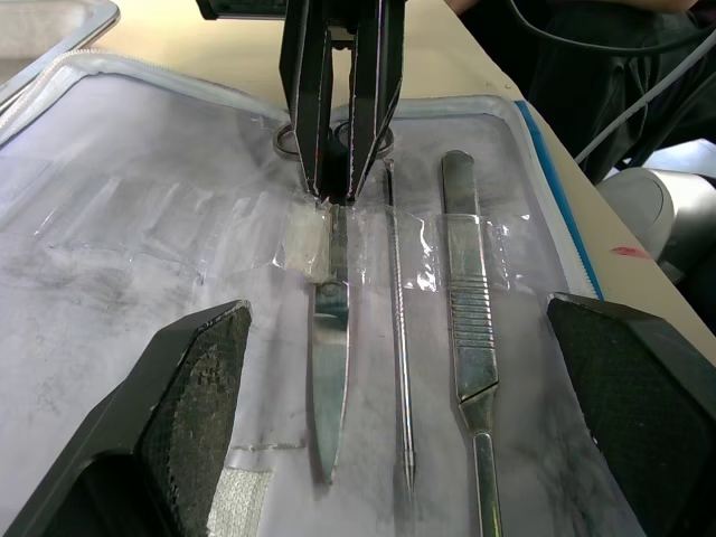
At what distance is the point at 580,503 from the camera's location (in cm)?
8.1

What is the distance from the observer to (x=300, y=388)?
9.9cm

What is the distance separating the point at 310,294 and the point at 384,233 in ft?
0.10

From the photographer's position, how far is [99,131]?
159 millimetres

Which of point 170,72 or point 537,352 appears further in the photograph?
point 170,72

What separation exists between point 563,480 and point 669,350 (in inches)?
1.35

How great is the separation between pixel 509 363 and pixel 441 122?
0.351 ft

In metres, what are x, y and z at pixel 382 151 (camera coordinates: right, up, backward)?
(0.008, 0.041, -0.155)

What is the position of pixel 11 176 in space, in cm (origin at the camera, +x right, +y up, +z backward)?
(-11.1, 2.9, -13.9)

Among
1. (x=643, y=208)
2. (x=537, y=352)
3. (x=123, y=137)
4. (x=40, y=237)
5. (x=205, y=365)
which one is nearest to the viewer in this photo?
(x=205, y=365)

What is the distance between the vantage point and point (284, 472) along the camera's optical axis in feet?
0.28

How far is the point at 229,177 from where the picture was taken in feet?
0.49

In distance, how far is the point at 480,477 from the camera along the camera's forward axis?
0.08 m

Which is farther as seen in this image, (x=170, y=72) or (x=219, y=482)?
(x=170, y=72)

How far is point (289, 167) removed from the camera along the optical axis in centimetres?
15.3

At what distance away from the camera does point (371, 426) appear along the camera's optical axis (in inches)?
3.67

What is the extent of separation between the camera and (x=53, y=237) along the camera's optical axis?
0.406 ft

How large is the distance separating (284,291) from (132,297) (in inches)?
1.52

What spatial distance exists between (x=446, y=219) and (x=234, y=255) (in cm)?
6.3

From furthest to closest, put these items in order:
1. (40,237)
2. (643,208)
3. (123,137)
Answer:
(643,208) → (123,137) → (40,237)

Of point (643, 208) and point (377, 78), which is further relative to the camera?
point (643, 208)

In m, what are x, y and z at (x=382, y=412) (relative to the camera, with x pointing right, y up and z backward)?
(0.005, -0.031, -0.095)

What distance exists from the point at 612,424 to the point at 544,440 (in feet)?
0.06
